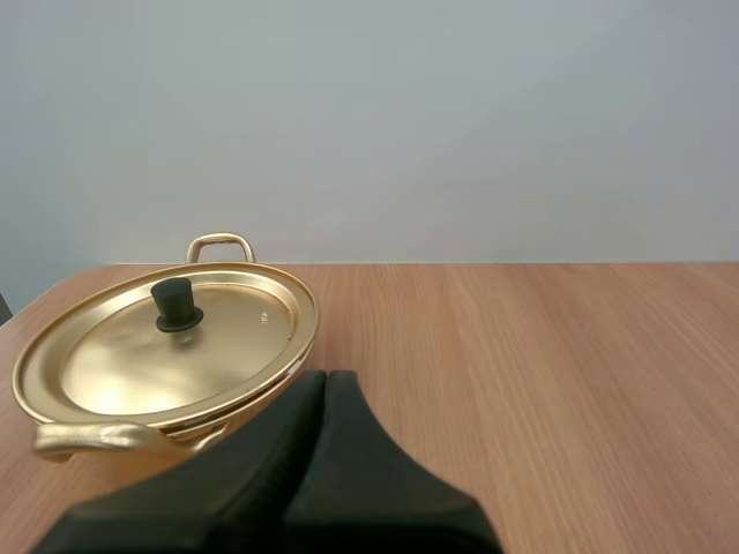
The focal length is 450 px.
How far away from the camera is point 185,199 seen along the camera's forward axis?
47.1 centimetres

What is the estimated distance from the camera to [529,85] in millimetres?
414

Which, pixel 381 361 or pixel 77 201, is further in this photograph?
pixel 77 201

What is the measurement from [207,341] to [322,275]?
23.0 cm

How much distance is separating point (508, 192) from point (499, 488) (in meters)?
0.304

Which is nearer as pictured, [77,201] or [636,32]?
[636,32]

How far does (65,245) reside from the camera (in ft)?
1.645

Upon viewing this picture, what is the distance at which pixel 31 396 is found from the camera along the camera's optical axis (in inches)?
8.49

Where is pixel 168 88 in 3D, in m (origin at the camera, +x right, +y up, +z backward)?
(-0.195, 0.175, -0.414)

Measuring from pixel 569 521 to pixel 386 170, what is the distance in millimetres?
336

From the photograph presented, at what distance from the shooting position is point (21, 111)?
42.5 cm

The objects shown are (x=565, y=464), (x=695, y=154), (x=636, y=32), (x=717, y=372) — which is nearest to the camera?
(x=565, y=464)

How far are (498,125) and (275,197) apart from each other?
23.5 centimetres

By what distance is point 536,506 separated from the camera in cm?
24.4

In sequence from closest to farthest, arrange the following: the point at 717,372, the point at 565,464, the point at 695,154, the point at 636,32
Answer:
1. the point at 565,464
2. the point at 717,372
3. the point at 636,32
4. the point at 695,154

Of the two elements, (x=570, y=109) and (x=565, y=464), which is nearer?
(x=565, y=464)

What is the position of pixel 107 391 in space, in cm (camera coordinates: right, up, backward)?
(-13.8, -5.9, -22.7)

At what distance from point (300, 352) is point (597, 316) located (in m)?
0.289

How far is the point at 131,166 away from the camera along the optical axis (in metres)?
0.453

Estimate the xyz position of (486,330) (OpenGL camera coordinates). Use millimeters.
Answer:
(94, -47, -388)

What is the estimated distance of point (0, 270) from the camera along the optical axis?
518 millimetres

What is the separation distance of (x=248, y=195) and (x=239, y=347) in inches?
9.98

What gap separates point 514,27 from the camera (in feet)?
1.281
